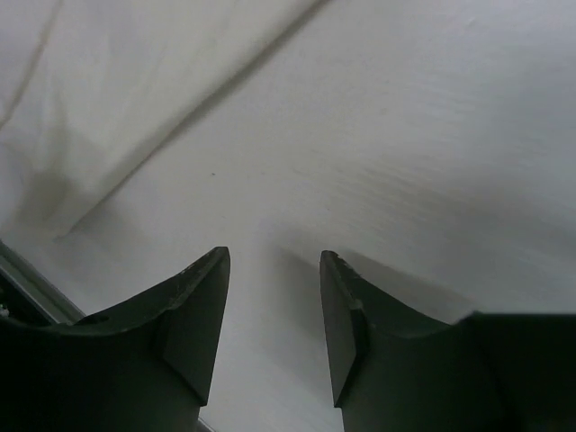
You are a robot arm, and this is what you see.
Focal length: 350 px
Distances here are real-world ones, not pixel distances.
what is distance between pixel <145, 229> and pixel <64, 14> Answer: 16.3 centimeters.
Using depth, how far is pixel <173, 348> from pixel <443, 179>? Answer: 11.7 centimeters.
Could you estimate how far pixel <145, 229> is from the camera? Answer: 25.0 centimeters.
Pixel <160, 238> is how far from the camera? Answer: 24.3 centimeters.
